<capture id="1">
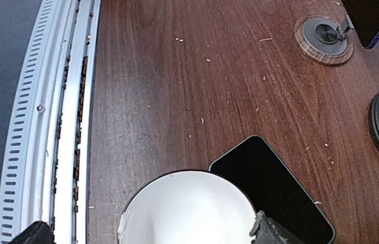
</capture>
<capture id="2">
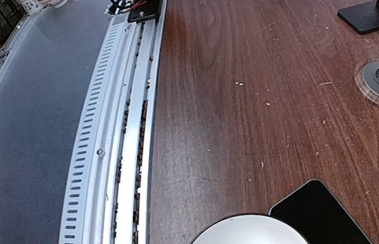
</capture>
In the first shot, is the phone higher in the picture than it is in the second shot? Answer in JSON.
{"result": "yes"}
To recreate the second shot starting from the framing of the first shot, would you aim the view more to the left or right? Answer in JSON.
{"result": "left"}
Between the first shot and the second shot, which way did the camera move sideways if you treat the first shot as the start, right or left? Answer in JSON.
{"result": "left"}
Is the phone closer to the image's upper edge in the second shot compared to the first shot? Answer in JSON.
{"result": "no"}
